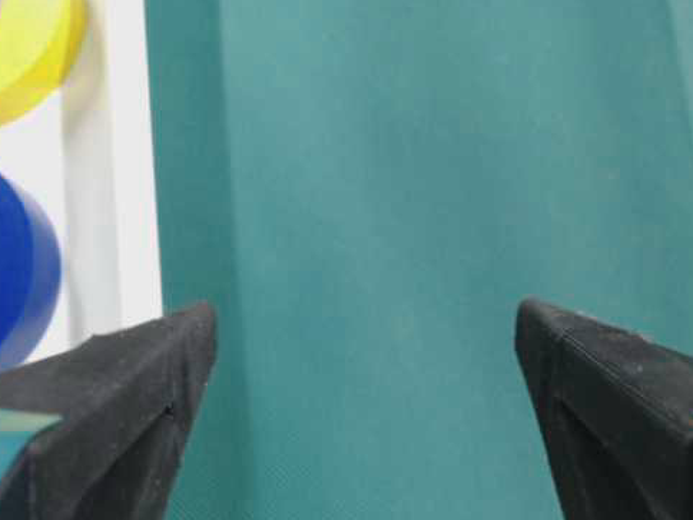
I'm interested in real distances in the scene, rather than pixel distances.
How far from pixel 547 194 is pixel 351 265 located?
0.201ft

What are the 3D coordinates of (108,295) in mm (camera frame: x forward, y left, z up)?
(276, 72, -11)

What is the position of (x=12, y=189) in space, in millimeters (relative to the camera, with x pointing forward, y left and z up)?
(266, 98, 21)

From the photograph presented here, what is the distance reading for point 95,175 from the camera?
28.6cm

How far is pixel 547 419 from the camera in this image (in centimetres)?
14.8

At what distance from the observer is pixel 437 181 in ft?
0.90

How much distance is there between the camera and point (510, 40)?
0.28 meters

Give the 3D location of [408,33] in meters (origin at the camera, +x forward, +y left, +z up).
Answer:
(0.287, -0.019, 0.071)

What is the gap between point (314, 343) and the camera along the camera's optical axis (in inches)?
10.48

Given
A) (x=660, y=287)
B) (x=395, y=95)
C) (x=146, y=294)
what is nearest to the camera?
(x=146, y=294)

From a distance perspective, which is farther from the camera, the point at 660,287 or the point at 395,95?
the point at 395,95

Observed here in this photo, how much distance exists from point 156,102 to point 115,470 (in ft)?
0.59

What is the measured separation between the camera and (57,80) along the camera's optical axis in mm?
292

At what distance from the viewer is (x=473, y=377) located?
0.26m

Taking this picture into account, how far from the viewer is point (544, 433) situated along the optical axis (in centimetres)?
15.0

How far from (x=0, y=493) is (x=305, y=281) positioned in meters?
0.19

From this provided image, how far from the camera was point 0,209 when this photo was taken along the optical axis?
0.27 metres

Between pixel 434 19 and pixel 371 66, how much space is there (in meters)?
0.03

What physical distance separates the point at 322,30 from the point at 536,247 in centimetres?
9.6

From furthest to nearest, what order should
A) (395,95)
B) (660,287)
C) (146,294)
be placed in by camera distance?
(395,95), (660,287), (146,294)

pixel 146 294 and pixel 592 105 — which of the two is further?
pixel 592 105

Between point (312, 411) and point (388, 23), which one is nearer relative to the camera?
point (312, 411)
